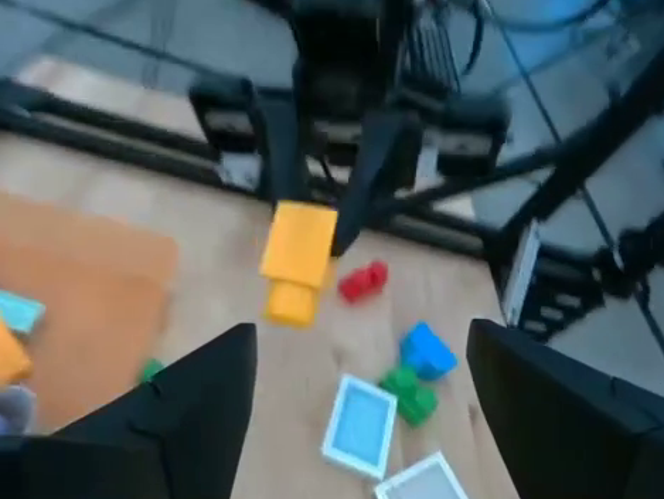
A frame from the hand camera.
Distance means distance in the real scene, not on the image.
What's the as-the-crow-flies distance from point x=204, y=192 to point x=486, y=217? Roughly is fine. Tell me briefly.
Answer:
Just about 47 centimetres.
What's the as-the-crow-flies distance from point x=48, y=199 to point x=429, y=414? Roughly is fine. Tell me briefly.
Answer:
Just about 50 centimetres.
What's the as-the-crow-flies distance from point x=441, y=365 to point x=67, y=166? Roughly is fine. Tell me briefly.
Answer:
Just about 51 centimetres.
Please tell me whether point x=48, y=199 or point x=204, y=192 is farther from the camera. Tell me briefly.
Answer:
That would be point x=204, y=192.
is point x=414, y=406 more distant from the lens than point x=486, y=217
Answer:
Nope.
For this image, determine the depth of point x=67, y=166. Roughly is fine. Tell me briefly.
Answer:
Estimated at 56 centimetres.
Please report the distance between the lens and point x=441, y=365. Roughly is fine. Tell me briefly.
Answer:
Looks like 53 centimetres.
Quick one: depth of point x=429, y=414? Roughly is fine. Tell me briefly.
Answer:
50 centimetres or so.
